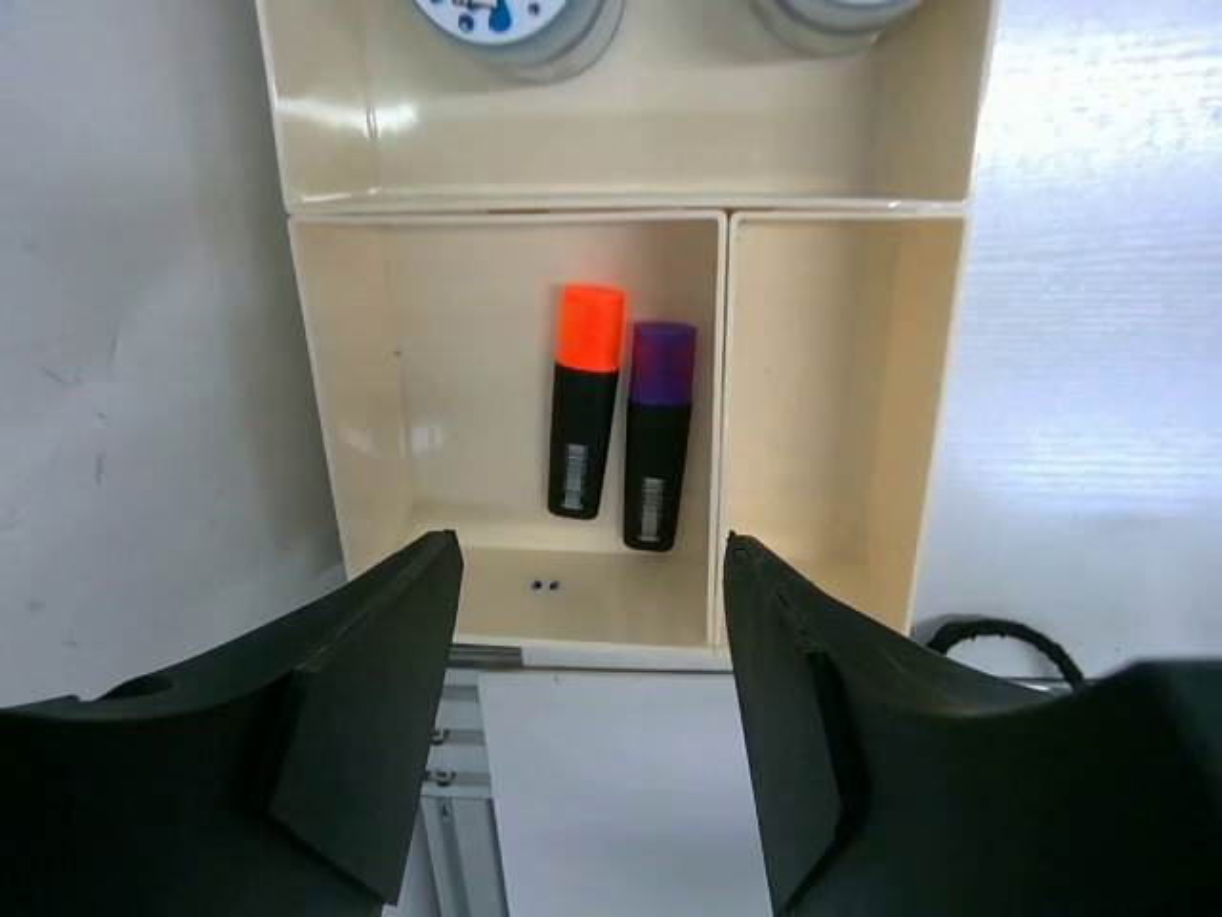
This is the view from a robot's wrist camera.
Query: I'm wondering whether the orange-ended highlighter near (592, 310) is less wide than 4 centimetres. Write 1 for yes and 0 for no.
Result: 1
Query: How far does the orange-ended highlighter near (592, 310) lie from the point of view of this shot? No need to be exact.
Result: 31 centimetres.
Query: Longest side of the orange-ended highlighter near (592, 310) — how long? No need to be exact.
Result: 10 centimetres.
